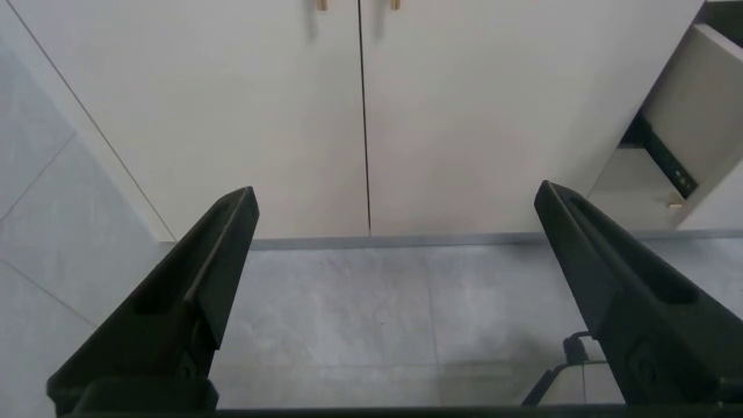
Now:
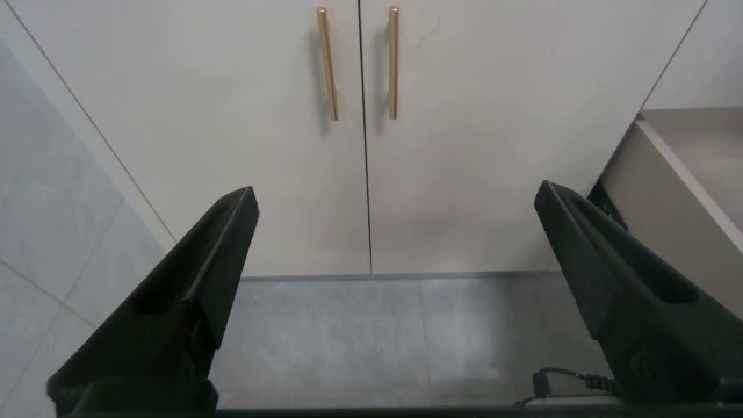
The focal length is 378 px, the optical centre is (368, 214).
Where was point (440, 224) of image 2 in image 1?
[448, 168]
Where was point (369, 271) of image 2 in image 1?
[368, 233]
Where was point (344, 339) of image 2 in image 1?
[338, 311]
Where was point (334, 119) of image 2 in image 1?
[319, 9]
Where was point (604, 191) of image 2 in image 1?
[646, 123]
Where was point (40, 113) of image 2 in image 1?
out of view
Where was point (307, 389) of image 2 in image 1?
[295, 366]
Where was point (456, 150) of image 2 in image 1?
[469, 61]
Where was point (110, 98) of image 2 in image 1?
out of view
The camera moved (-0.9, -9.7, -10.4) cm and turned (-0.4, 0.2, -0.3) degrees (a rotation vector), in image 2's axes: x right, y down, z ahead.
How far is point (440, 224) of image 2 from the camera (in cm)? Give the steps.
Match in image 1: (448, 168)
Lens distortion: small
Without the rotation = (448, 168) rotated by (0.4, -0.2, 0.3) degrees = (447, 166)
Shift in y = 166 - 224 = -58 px
Pixels from centre = 166 - 214 = -48 px
Depth = (focal length × move down - pixels from centre × move ahead) / shift = (378 × (-9.7) - (-48) × (-10.4)) / (-58) = (-3666.6 - 499.2) / (-58) = -4165.8 / (-58) = 71.8 cm
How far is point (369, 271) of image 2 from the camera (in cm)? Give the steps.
Match in image 1: (368, 233)
Lens distortion: small
Without the rotation = (368, 233) rotated by (0.4, -0.2, 0.3) degrees = (367, 230)
Shift in y = 230 - 271 = -41 px
Pixels from centre = 230 - 214 = 16 px
Depth = (focal length × move down - pixels from centre × move ahead) / shift = (378 × (-9.7) - 16 × (-10.4)) / (-41) = (-3666.6 - (-166.4)) / (-41) = -3500.2 / (-41) = 85.4 cm
